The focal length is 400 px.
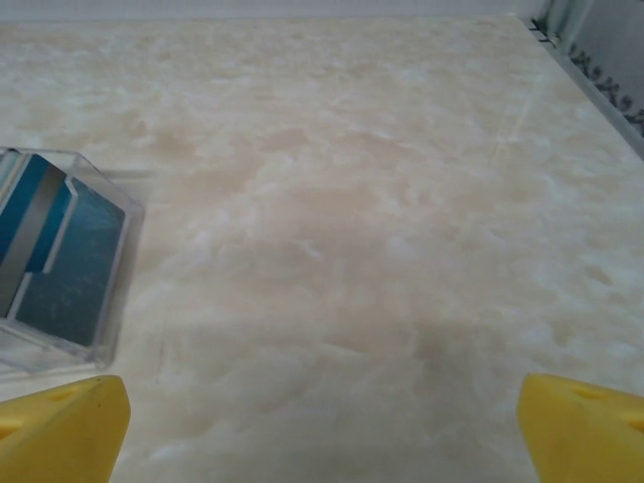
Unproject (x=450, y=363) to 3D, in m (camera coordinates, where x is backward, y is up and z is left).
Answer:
(-0.185, -0.055, -0.060)

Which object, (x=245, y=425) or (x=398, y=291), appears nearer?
(x=245, y=425)

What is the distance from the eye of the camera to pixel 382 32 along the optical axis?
1.348ft

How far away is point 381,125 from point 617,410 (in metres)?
0.264

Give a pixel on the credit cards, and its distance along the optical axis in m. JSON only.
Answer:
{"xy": [70, 262], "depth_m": 0.185}

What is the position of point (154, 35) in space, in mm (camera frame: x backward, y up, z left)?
(-403, 216, 172)

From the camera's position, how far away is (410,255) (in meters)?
0.226

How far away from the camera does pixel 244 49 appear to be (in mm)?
383

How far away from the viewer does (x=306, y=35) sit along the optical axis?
406mm

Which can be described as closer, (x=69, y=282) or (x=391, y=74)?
(x=69, y=282)

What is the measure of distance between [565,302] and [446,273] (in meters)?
0.062

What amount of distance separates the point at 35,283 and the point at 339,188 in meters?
0.171

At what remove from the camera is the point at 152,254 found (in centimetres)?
22.4

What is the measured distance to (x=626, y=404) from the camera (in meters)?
0.074

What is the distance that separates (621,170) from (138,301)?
1.061ft

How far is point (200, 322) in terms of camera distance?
0.197 m

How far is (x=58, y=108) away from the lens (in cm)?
31.7

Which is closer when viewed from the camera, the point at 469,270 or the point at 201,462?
the point at 201,462
